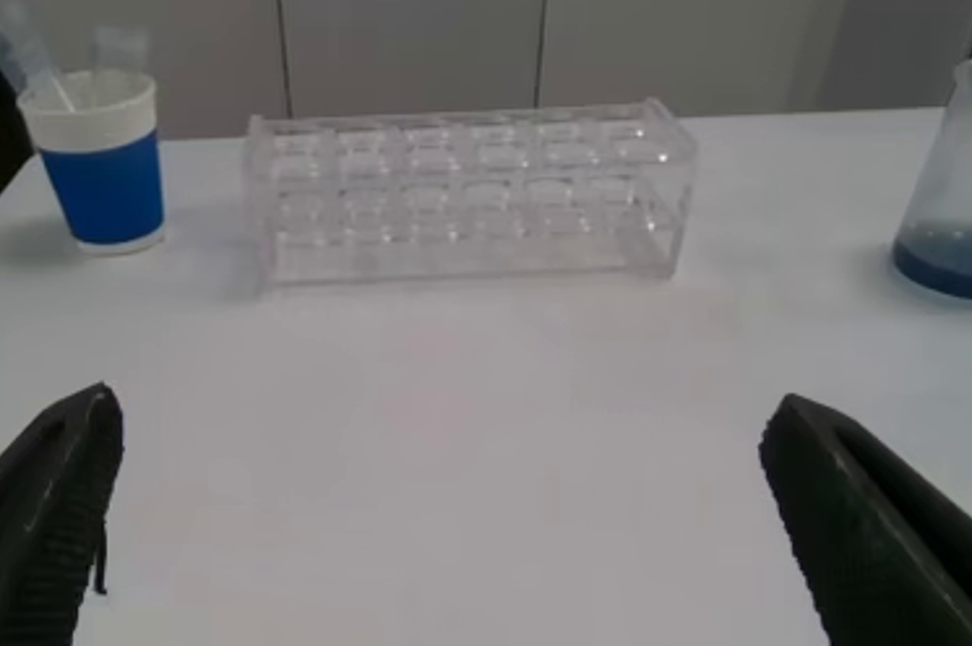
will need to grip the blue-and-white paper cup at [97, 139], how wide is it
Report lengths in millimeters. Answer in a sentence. A gripper closing on the blue-and-white paper cup at [97, 139] needs an opening of about 64 mm.
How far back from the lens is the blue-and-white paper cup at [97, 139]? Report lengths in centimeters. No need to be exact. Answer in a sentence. Looking through the camera, the blue-and-white paper cup at [97, 139] is about 47 cm away.
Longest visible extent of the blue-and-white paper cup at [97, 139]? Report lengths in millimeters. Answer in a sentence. At its longest, the blue-and-white paper cup at [97, 139] measures roughly 107 mm.
